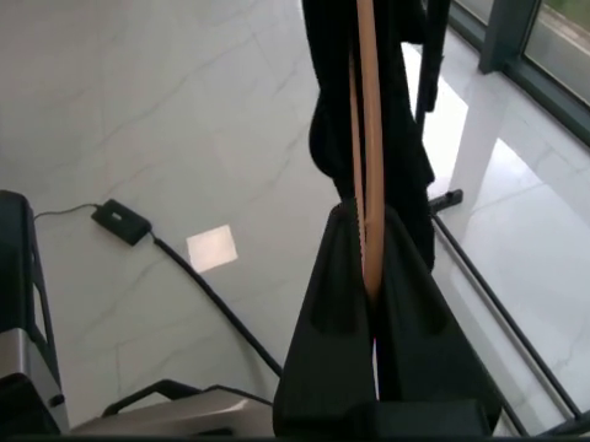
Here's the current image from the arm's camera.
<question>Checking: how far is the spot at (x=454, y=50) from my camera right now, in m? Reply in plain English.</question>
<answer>The spot at (x=454, y=50) is at a depth of 1.815 metres.</answer>
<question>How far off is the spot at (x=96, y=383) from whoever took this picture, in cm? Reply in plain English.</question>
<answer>The spot at (x=96, y=383) appears at a camera distance of 113.8 centimetres.</answer>
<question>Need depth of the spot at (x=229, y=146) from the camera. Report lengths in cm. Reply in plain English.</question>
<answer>Seen from the camera, the spot at (x=229, y=146) lies at a depth of 163.8 centimetres.</answer>
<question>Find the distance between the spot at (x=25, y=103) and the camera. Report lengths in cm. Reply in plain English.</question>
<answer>The spot at (x=25, y=103) has a depth from the camera of 198.1 centimetres.</answer>
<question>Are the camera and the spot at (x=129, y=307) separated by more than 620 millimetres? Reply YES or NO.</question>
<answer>YES</answer>
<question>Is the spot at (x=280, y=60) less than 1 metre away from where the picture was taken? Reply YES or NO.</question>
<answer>NO</answer>
